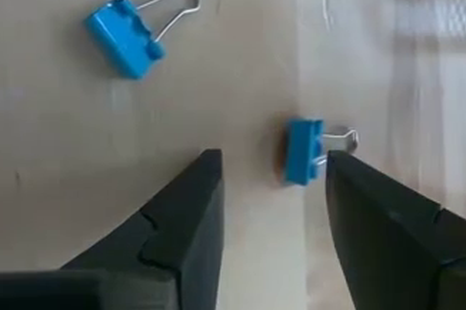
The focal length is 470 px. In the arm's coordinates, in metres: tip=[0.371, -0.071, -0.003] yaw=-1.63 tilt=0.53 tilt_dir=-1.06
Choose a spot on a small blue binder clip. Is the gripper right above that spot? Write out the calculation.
Small blue binder clip: pixel (302, 150)
Going straight down, the gripper lands at: (269, 161)
Error right in the picture ≈ 0.006 m
Error up in the picture ≈ 0.003 m
Picture right, in the arm's axes = (cos(yaw), sin(yaw)) = (cos(-1.63), sin(-1.63)) = (-0.059, -0.998)
Picture up, in the arm's axes = (-sin(yaw), cos(yaw)) = (0.998, -0.059)
Move = error right × picture right + error up × picture up = 0.006 × (-0.059, -0.998) + 0.003 × (0.998, -0.059) = (0.003, -0.006) m
New position = tip + move = (0.371, -0.071) + (0.003, -0.006) = (0.374, -0.077) m
Length of the move = √(0.003² + (-0.006)²) = 0.007 m
Lined up (within 0.02 m)? 0.007 < 0.02, so yes
